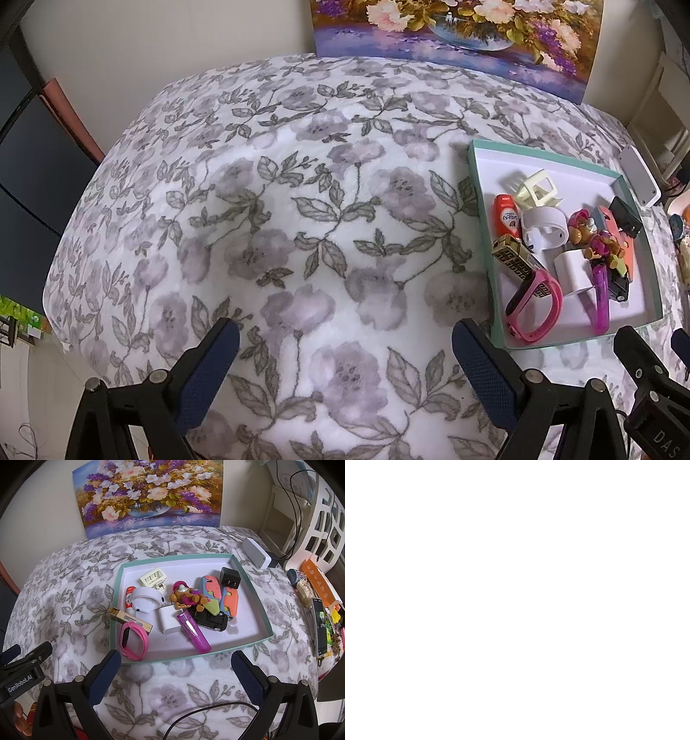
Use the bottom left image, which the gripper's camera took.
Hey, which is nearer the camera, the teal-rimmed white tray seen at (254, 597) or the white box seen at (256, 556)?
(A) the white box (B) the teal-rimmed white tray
(B) the teal-rimmed white tray
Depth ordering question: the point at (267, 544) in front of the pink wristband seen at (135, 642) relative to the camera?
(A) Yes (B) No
(B) No
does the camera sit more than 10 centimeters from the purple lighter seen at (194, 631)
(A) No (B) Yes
(B) Yes
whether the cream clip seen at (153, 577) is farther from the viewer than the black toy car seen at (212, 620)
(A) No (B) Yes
(B) Yes
